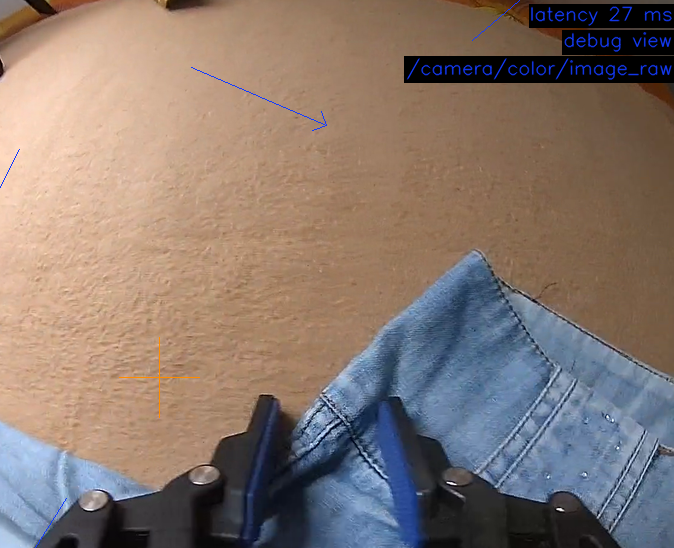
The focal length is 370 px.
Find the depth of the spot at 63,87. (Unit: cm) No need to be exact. 16
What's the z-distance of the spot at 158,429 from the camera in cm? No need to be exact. 12
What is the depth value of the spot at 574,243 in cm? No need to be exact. 16
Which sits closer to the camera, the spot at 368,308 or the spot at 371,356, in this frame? spot at 371,356
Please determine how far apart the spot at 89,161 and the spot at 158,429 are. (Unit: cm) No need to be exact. 13
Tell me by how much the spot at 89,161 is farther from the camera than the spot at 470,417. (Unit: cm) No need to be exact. 3
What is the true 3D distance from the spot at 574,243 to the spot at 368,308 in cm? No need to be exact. 12
